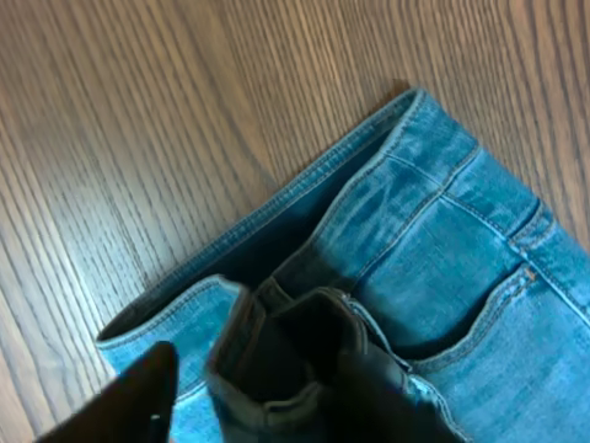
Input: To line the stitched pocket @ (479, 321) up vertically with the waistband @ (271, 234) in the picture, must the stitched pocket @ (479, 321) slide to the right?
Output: no
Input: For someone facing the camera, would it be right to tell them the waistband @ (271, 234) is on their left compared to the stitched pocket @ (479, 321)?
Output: no
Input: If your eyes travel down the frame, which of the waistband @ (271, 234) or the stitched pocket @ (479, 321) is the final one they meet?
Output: the stitched pocket
